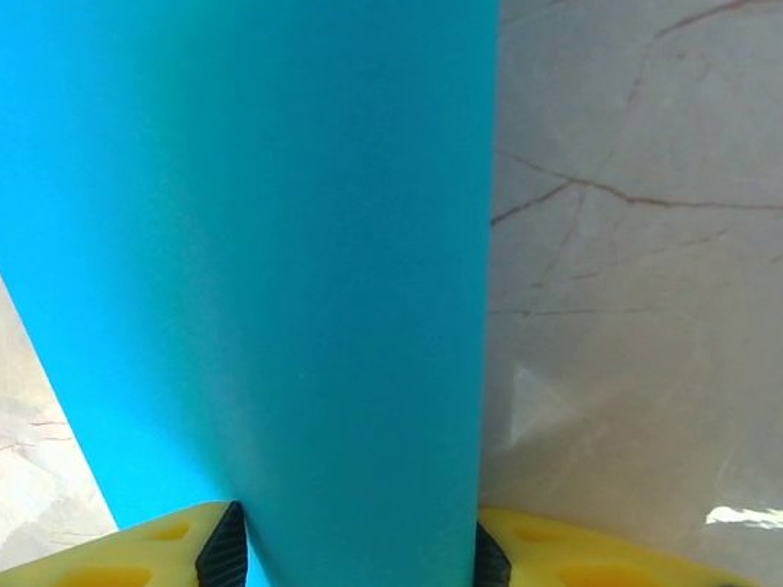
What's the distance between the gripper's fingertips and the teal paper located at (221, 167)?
The gap is 6.1 centimeters.

